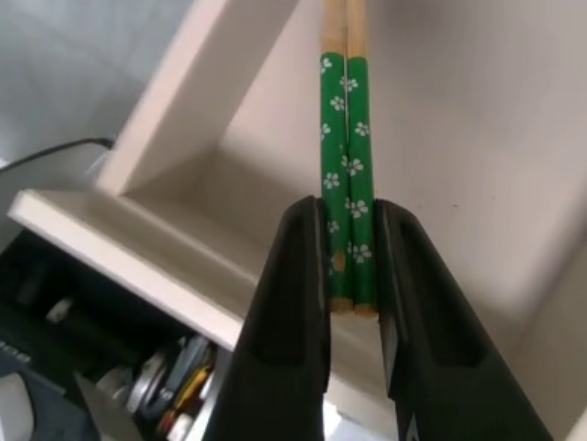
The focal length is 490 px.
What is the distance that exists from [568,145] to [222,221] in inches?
12.79

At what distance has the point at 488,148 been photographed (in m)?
0.448

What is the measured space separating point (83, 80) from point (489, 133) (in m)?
0.737

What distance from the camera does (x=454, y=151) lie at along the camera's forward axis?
45.0cm

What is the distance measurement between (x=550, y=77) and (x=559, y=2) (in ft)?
0.225

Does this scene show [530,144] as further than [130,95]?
No

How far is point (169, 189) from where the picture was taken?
40.2cm

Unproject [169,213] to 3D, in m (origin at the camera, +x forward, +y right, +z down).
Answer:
(0.373, -0.092, -0.005)

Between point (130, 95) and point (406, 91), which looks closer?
point (406, 91)

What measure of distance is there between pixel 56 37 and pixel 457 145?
2.568 ft

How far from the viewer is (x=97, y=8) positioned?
2.940 ft

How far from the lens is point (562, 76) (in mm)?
441

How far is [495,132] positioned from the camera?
0.447 meters

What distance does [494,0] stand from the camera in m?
0.444

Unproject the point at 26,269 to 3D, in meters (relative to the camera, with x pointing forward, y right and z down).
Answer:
(0.699, -0.373, 0.069)

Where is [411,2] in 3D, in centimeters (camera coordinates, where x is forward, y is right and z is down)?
(44.9, 10.8, -20.0)

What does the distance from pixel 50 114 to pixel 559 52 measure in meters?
0.831

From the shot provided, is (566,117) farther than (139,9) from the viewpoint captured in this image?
No

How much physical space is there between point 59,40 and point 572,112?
0.852 metres

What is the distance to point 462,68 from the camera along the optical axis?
0.448 m

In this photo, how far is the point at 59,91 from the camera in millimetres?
907
